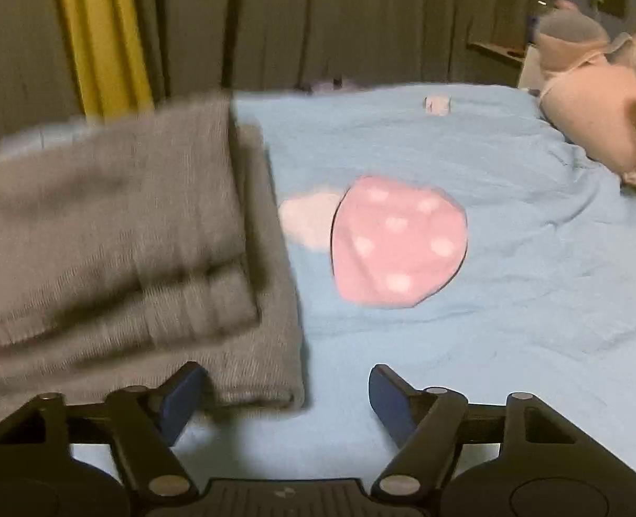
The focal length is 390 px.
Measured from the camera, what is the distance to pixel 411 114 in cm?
44.1

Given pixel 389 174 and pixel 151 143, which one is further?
pixel 389 174

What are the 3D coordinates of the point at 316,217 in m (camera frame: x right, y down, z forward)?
(-0.001, -0.030, 0.283)

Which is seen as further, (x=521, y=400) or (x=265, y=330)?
(x=265, y=330)

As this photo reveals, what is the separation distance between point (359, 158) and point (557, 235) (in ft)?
0.61

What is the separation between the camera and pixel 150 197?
0.586 feet

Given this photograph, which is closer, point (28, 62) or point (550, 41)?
point (550, 41)

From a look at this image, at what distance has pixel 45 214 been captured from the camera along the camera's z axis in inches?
7.73

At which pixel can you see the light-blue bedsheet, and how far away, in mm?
(516, 301), 222 mm

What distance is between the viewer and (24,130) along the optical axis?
36.57 inches

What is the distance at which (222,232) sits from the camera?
16.4 centimetres

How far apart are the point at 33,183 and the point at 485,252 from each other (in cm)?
31.4

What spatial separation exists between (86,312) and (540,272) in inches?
10.64

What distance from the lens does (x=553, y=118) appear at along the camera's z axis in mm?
436

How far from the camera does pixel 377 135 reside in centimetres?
38.9

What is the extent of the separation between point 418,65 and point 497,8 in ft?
1.27

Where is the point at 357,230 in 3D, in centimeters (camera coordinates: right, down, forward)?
(2.8, -2.0, 27.3)

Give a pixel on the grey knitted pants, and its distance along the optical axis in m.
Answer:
(80, 259), 0.151 m

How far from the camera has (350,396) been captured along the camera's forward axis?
0.18m
